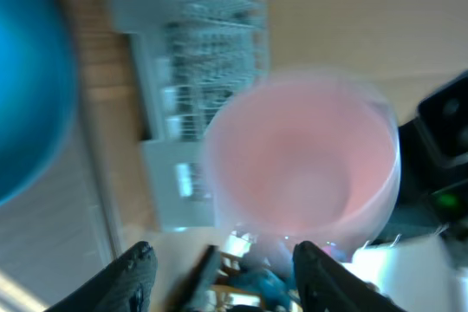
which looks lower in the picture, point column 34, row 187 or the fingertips The fingertips.
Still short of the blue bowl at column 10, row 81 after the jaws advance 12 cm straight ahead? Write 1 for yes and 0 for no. 1
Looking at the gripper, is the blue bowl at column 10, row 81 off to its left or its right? Left.
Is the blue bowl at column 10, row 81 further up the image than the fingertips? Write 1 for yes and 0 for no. 1.
